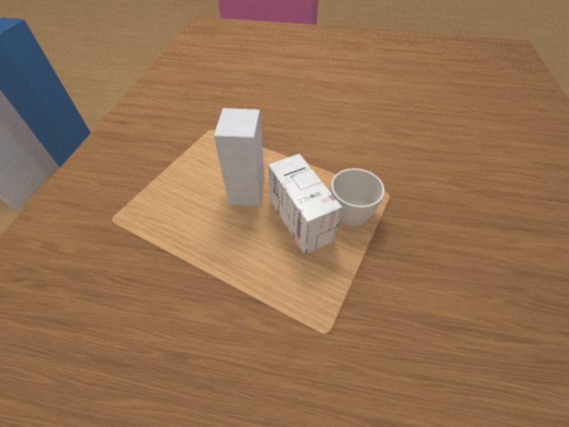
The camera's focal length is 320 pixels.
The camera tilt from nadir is 38°.
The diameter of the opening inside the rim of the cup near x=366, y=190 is 0.070 metres.
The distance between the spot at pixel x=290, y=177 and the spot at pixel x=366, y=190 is 0.133 metres.
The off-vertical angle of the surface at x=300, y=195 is 90°.
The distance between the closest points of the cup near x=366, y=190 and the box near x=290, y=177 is 0.015 metres.
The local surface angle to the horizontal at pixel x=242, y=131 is 0°.
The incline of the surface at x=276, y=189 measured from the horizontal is 90°.
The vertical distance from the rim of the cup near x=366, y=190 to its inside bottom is 0.050 metres.
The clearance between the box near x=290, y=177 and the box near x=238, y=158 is 0.014 metres.
